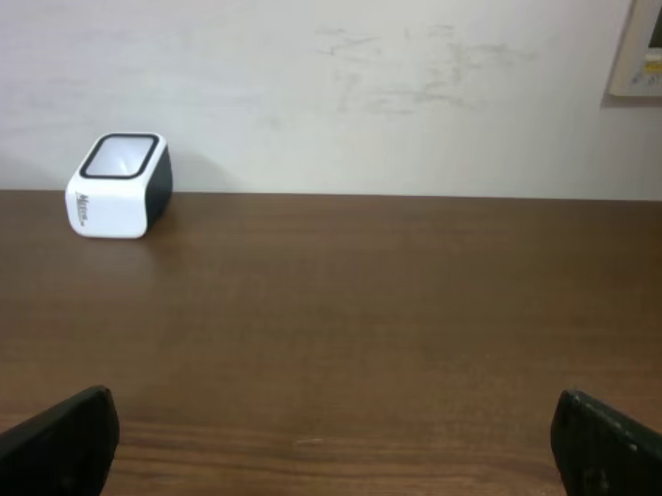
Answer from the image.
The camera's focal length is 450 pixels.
What's the depth of the spot at column 96, row 22 in this frame? (Unit: inches)
Approximately 21.0 inches.
Quick check: how far is the spot at column 342, row 195 from the spot at column 96, row 22? (Unit: inches)
Approximately 14.5 inches.
Depth of the spot at column 614, row 166 from the viewer? (Unit: inches)
Approximately 23.9 inches.
what depth is the spot at column 342, row 195 at
(Unit: inches)
Approximately 24.9 inches.
Camera-to-spot at column 11, row 411 range? (Unit: inches)
Approximately 11.9 inches.
Estimate depth: the spot at column 316, row 61. (Unit: inches)
Approximately 21.6 inches.
